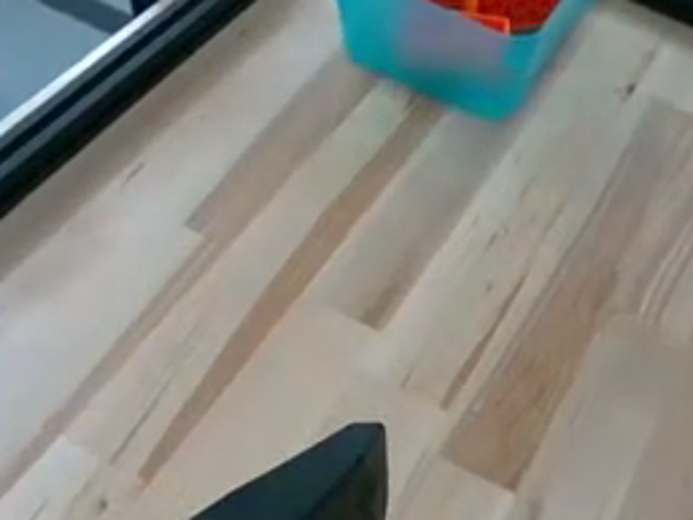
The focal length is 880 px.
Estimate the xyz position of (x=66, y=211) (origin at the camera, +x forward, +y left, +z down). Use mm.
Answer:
(458, 130, -22)

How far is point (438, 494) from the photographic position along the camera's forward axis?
1.198 feet

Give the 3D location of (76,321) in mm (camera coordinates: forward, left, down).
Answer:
(418, 116, 28)

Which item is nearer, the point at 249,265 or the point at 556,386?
the point at 556,386

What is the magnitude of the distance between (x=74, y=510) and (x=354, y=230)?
182mm

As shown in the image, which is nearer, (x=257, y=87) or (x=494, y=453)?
(x=494, y=453)

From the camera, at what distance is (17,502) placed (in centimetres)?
36.5

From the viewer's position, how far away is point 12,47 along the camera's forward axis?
74.87 inches

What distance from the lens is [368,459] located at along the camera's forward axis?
0.094 m

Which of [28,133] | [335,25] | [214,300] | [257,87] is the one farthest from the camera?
[335,25]

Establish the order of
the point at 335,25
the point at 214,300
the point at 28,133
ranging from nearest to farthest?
the point at 214,300 < the point at 28,133 < the point at 335,25

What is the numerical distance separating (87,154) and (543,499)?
28.7 centimetres

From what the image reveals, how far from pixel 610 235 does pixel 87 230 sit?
26.2cm

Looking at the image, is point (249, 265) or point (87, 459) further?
point (249, 265)

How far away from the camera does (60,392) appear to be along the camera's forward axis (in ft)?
1.299

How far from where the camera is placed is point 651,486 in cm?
36.6

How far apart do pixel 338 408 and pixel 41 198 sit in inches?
7.20

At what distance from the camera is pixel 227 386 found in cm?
39.7

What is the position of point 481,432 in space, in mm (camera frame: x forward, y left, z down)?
(383, -60, 77)

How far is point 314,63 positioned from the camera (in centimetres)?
53.3

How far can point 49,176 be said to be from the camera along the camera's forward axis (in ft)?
1.546

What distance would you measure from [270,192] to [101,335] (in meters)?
0.111

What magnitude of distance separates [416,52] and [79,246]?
0.683 feet
